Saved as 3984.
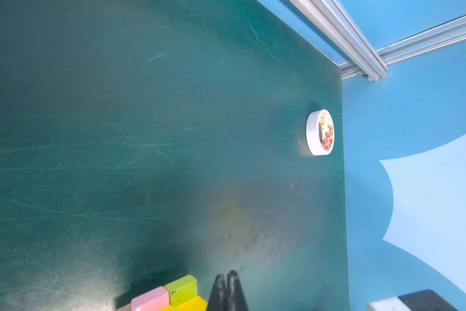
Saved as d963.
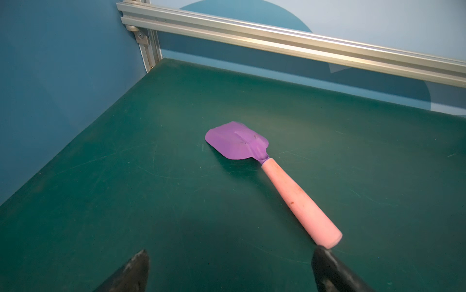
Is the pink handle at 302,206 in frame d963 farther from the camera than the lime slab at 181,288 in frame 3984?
no

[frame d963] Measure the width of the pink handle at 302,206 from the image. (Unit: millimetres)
23 mm

